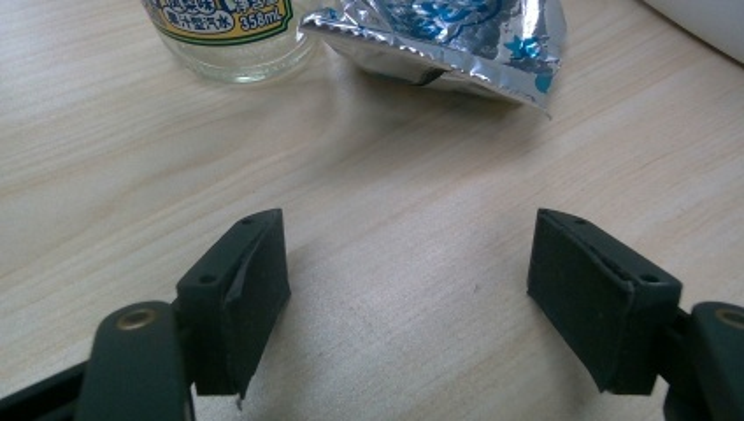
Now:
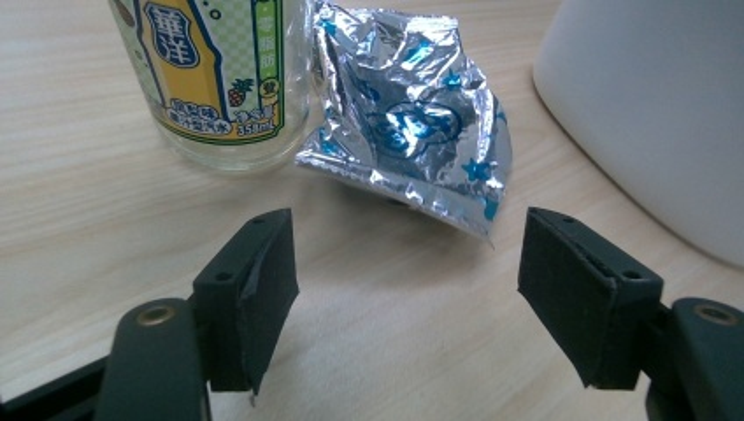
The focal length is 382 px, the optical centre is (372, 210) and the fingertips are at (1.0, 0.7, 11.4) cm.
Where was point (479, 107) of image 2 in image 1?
out of view
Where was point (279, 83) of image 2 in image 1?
out of view
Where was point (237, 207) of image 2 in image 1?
[256, 117]
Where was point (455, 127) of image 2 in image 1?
[493, 6]
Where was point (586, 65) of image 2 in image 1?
out of view
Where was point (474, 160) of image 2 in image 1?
[519, 37]
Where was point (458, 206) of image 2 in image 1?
[503, 76]
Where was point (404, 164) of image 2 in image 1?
[434, 43]
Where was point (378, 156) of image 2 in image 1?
[401, 34]
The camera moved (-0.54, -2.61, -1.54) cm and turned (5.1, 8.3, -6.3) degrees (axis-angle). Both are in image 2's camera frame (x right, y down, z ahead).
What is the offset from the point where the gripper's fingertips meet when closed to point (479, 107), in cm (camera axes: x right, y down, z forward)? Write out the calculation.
Same point in image 1: out of view, so can't triangulate
Depth by eye ≈ 19.8 cm
Right of the camera = (x - centre x) · depth / focal length = (479 - 372) · 19.8 / 382 = 5.5 cm
Down from the camera = (y - centre y) · depth / focal length = (107 - 210) · 19.8 / 382 = -5.3 cm
From the fingertips = (right, down, depth) - fingertips = (5.5, -5.3, 19.8) - (1.0, 0.7, 11.4) = (4.5, -6.0, 8.4) cm
Between the fingers? no
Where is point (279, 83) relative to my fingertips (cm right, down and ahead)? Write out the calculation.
Same point in image 1: out of view, so can't triangulate
Depth by eye ≈ 12.7 cm
Right of the camera = (x - centre x) · depth / focal length = (279 - 372) · 12.7 / 382 = -3.1 cm
Down from the camera = (y - centre y) · depth / focal length = (83 - 210) · 12.7 / 382 = -4.2 cm
From the fingertips = (right, down, depth) - fingertips = (-3.1, -4.2, 12.7) - (1.0, 0.7, 11.4) = (-4.1, -4.9, 1.3) cm
Between the fingers? no
